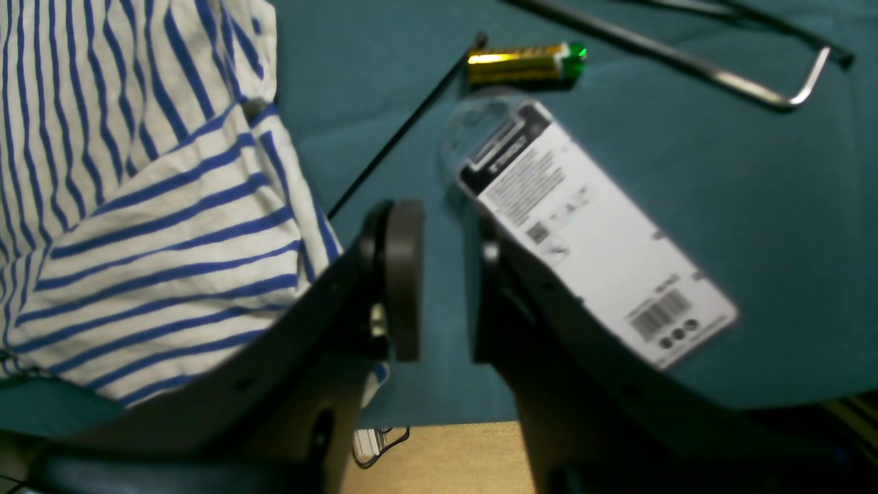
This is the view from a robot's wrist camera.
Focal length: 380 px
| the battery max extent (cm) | 4.9 |
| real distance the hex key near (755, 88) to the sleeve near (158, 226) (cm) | 29.5 |
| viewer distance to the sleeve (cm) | 20.4 |
